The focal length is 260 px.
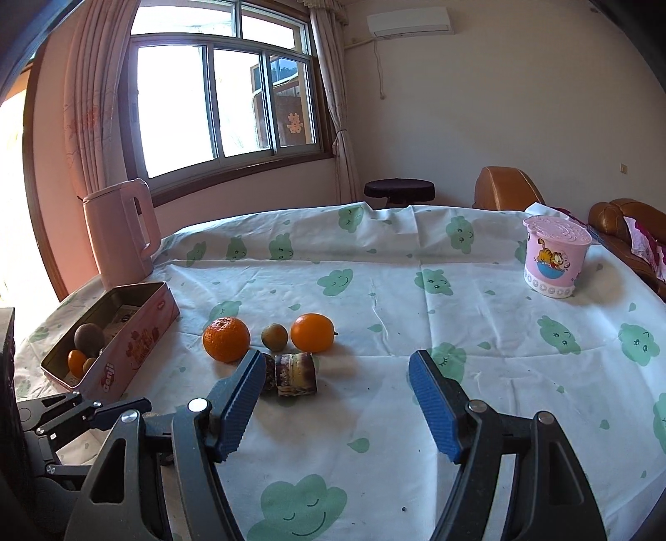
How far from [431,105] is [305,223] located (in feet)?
7.491

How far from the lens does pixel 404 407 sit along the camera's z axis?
16.6cm

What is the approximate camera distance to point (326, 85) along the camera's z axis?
176.8cm

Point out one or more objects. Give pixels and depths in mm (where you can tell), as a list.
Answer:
- pink kettle (121,246): 381 mm
- oranges (227,338): 214 mm
- tin (125,346): 202 mm
- pink cartoon cup (556,258)

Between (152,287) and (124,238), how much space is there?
0.210 metres

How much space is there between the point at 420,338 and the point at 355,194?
233.9 centimetres

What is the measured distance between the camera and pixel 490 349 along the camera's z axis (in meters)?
0.198

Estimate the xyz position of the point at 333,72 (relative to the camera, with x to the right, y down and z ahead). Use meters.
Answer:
(-0.024, -1.910, 1.686)

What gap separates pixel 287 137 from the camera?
184.6cm

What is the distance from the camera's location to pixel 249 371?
0.097 meters

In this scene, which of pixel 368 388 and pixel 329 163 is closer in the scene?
pixel 368 388

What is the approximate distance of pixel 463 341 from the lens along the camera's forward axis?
21.3 centimetres

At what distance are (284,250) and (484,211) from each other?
13.63 inches

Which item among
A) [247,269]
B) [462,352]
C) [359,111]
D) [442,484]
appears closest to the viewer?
[442,484]

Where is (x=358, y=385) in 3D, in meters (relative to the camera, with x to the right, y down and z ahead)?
(0.018, 0.078, 0.190)

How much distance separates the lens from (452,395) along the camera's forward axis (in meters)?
0.077

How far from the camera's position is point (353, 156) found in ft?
7.221

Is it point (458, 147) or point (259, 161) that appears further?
point (458, 147)
